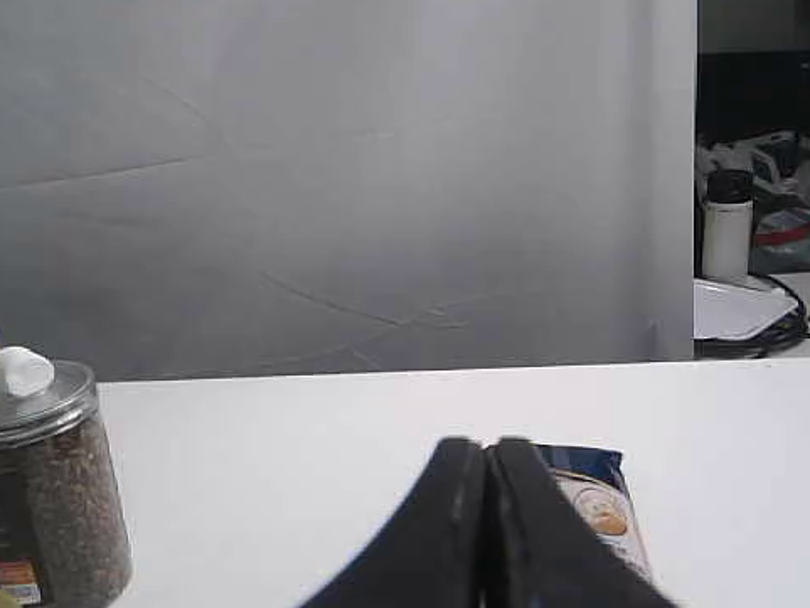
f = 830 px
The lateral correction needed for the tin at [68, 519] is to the left.
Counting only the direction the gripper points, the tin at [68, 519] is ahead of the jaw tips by 256 millimeters.
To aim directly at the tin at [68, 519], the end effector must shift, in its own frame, down.
